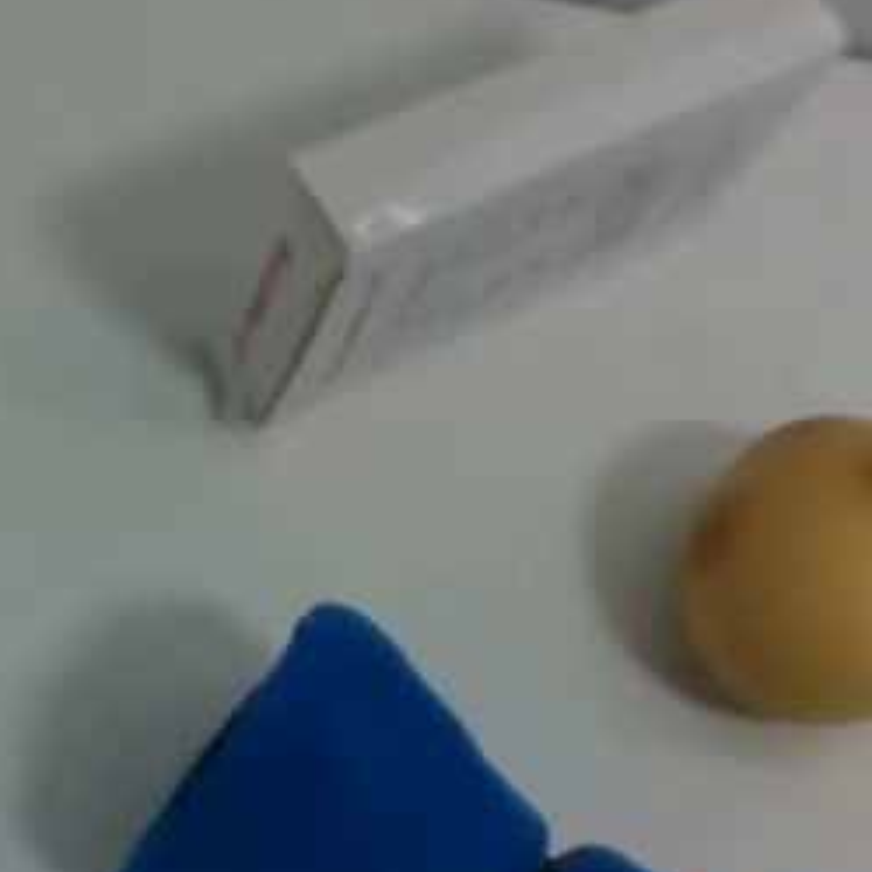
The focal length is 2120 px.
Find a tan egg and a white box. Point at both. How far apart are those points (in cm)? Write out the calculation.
Tan egg: pixel (831, 565), depth ≈ 44.5 cm
White box: pixel (534, 183), depth ≈ 44.4 cm
Gap in the image plane ≈ 10.1 cm
Depth gap = 44.5 - 44.4 = 0.1 cm
Distance = sqrt(gap in the image plane^2 + depth gap^2) = sqrt(10.1^2 + 0.1^2) = 10.1 cm
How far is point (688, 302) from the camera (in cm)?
53.9
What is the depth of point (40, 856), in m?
0.43
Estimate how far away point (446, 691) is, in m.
0.47
